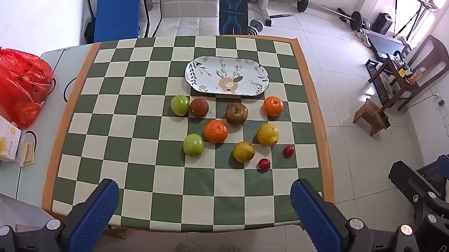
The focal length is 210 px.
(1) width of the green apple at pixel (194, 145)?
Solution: 0.053 metres
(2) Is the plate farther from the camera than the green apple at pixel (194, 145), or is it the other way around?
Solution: The plate
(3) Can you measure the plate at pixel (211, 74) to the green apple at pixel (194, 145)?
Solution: 0.264 metres
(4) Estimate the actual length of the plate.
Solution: 0.273 metres
